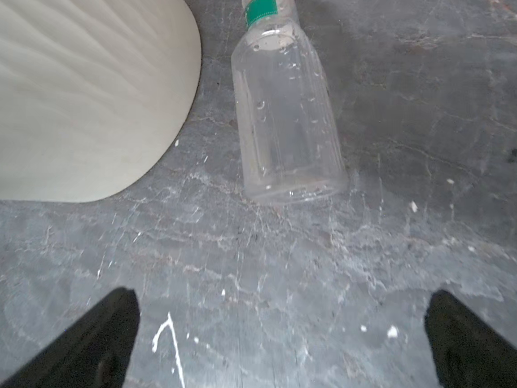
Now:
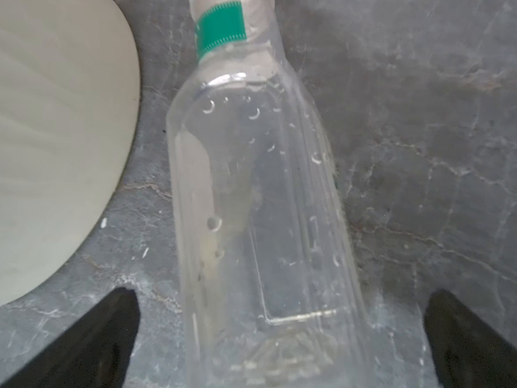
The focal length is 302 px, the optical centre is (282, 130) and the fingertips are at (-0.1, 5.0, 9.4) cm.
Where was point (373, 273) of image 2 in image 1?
[353, 160]
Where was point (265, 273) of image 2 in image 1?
[288, 130]
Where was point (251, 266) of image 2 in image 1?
[279, 127]
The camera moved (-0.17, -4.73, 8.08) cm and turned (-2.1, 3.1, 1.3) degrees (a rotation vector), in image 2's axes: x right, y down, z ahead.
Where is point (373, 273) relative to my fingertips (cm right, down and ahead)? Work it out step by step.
In image 1: (353, 160)
Lens distortion: small
Without the rotation = (353, 160) rotated by (2.1, -3.1, -1.3) degrees = (336, 147)
Parallax in y = 147 - 273 = -126 px
Pixels from centre = 147 - 130 = 17 px
Depth = (focal length * move down - pixels from centre * move ahead) / parallax = (302 * (-4.73) - 17 * 8.08) / (-126) = (-1428.46 - 137.36) / (-126) = -1565.82 / (-126) = 12.4 cm
Right of the camera ≈ 3.8 cm
Down from the camera ≈ 5.6 cm
From the fingertips = (right, down, depth) - fingertips = (3.8, 5.6, 12.4) - (-0.1, 5.0, 9.4) = (3.9, 0.6, 3.0) cm
Would the fingertips close on that exact spot? no
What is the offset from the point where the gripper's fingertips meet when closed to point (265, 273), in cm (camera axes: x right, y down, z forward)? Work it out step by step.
In image 1: (288, 130)
Lens distortion: small
Without the rotation = (288, 130) rotated by (2.1, -3.1, -1.3) degrees = (272, 119)
Parallax in y = 119 - 273 = -154 px
Pixels from centre = 119 - 130 = -11 px
Depth = (focal length * move down - pixels from centre * move ahead) / parallax = (302 * (-4.73) - (-11) * 8.08) / (-154) = (-1428.46 - (-88.88)) / (-154) = -1339.58 / (-154) = 8.7 cm
Right of the camera ≈ -0.5 cm
Down from the camera ≈ 3.9 cm
From the fingertips = (right, down, depth) - fingertips = (-0.5, 3.9, 8.7) - (-0.1, 5.0, 9.4) = (-0.4, -1.1, -0.7) cm
Would the fingertips close on that exact spot? maybe
